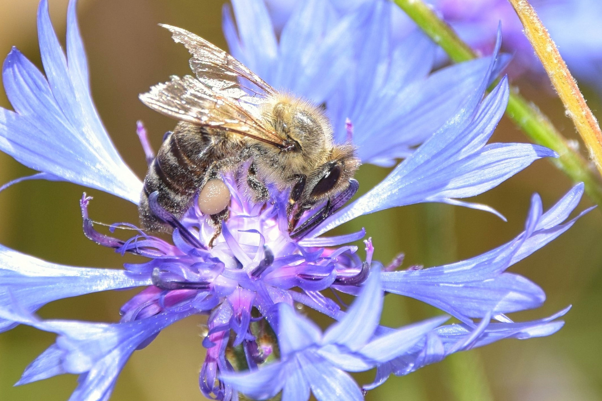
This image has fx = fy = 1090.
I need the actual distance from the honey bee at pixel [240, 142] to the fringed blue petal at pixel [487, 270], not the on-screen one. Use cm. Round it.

The distance from the honey bee at pixel [240, 142] to the fringed blue petal at pixel [487, 270] is 2cm.

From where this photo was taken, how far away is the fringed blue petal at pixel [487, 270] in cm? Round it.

From the lens, the fringed blue petal at pixel [487, 270] is about 6cm away.

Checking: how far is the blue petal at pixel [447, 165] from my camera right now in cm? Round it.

The distance between the camera and the blue petal at pixel [447, 165] comes out to 7cm.

